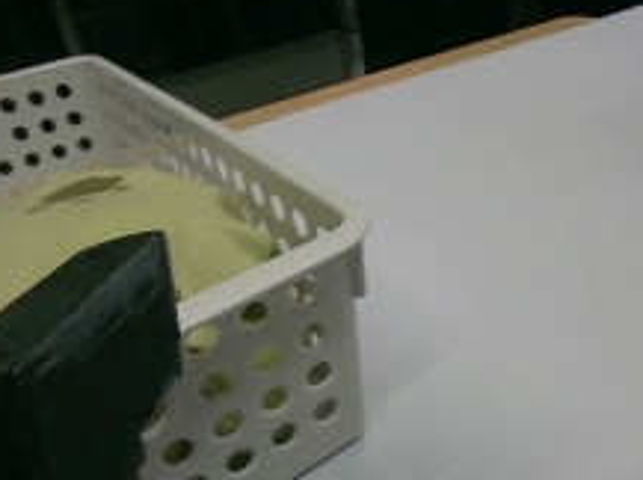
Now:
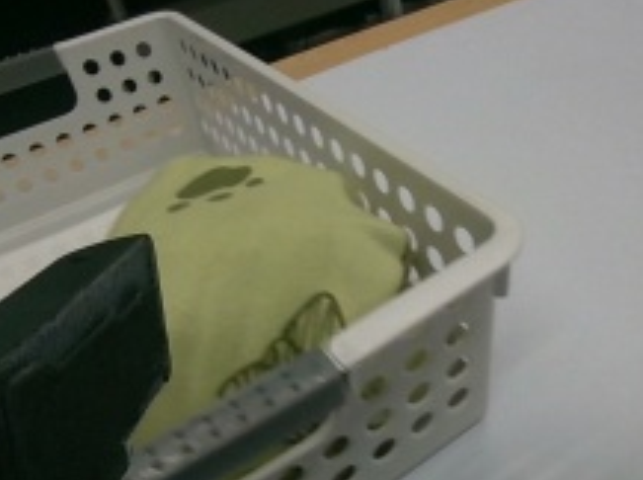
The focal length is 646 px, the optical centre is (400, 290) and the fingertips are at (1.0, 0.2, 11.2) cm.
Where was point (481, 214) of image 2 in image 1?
[335, 209]
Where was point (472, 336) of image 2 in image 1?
[332, 339]
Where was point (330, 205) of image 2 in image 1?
[192, 207]
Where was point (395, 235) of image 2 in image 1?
[259, 239]
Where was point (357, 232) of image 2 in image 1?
[214, 231]
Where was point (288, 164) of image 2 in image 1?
[165, 176]
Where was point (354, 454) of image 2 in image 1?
[202, 462]
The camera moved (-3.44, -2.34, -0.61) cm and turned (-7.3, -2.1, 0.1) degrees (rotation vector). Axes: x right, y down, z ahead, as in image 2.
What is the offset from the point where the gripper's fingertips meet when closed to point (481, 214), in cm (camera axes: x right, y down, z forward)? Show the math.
Match in image 1: (335, 209)
Lens distortion: small
Without the rotation = (335, 209) rotated by (7.3, 2.1, -0.1) degrees = (357, 124)
Shift in x = 357 − 481 = -124 px
Pixels from centre = 357 − 400 = -43 px
Depth = (focal length × move right − pixels from centre × move ahead) ÷ shift = (646 × (-3.44) − (-43) × (-0.61)) ÷ (-124) = (-2222.24 − 26.23) ÷ (-124) = -2248.47 ÷ (-124) = 18.1 cm
Right of the camera = (x − centre x) × depth ÷ focal length = (481 − 400) × 18.1 ÷ 646 = 2.3 cm
Down from the camera = (y − centre y) × depth ÷ focal length = (214 − 290) × 18.1 ÷ 646 = -2.1 cm
Offset = (right, down, depth) − fingertips = (2.3, -2.1, 18.1) − (1.0, 0.2, 11.2) = (1.3, -2.3, 6.9) cm
Between the fingers? no
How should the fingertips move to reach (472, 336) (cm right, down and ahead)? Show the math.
Match in image 1: (332, 339)
Lens distortion: small
Without the rotation = (332, 339) rotated by (7.3, 2.1, -0.1) degrees = (356, 257)
Shift in x = 356 − 472 = -116 px
Pixels from centre = 356 − 400 = -44 px
Depth = (focal length × move right − pixels from centre × move ahead) ÷ shift = (646 × (-3.44) − (-44) × (-0.61)) ÷ (-116) = (-2222.24 − 26.84) ÷ (-116) = -2249.08 ÷ (-116) = 19.4 cm
Right of the camera = (x − centre x) × depth ÷ focal length = (472 − 400) × 19.4 ÷ 646 = 2.2 cm
Down from the camera = (y − centre y) × depth ÷ focal length = (336 − 290) × 19.4 ÷ 646 = 1.4 cm
Offset = (right, down, depth) − fingertips = (2.2, 1.4, 19.4) − (1.0, 0.2, 11.2) = (1.2, 1.2, 8.2) cm
Between the fingers? no
